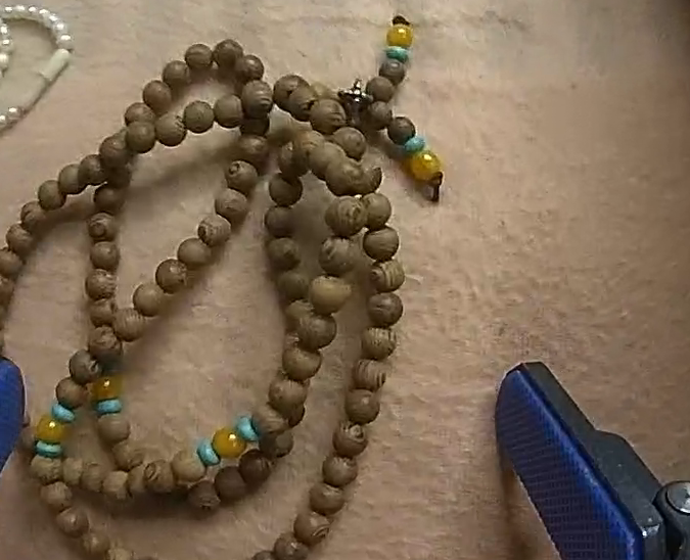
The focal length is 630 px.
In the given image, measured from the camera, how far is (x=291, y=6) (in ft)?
0.447

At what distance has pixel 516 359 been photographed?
12.3cm

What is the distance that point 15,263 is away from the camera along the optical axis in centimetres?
13.0

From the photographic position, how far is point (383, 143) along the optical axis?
5.11 inches

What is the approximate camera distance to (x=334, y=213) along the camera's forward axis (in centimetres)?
11.8

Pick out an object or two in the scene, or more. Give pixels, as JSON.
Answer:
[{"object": "long wooden bead necklace", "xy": [220, 292]}]

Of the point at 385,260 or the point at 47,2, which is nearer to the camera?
the point at 385,260

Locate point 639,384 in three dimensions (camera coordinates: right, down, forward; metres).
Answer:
(0.062, 0.023, 0.120)

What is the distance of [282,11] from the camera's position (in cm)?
13.6

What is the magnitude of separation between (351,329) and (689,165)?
0.083 meters

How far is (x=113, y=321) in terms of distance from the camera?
4.85 inches

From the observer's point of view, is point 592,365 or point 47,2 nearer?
point 592,365

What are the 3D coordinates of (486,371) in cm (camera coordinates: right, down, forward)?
(2.8, 1.9, 12.3)

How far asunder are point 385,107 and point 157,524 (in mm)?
101

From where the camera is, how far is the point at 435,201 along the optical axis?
0.128m

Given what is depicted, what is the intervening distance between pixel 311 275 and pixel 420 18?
2.49 inches

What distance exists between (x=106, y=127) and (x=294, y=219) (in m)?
0.051

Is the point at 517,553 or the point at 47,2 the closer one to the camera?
the point at 517,553
